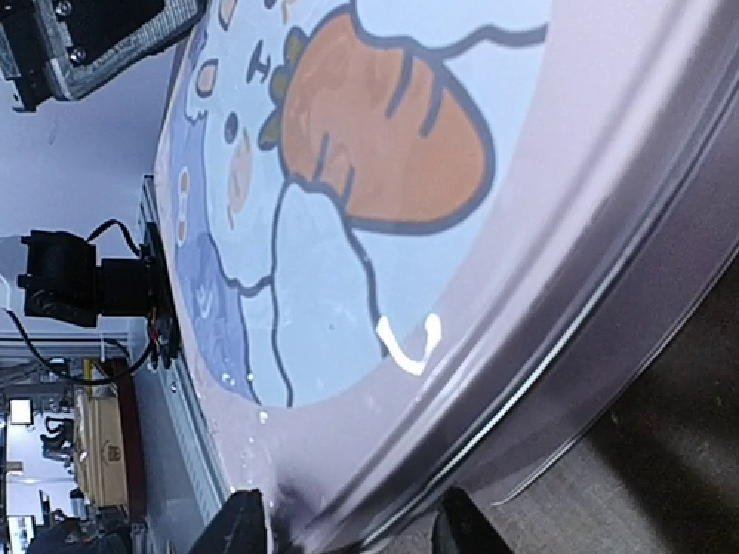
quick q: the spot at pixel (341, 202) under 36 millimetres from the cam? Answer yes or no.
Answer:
no
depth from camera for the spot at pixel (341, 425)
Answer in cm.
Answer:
7.8 centimetres
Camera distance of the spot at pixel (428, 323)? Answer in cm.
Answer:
6.3 centimetres
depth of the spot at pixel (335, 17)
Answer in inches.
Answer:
3.2 inches
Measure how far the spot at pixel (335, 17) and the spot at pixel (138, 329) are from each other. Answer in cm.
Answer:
67.7 centimetres
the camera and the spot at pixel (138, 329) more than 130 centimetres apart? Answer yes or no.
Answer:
no
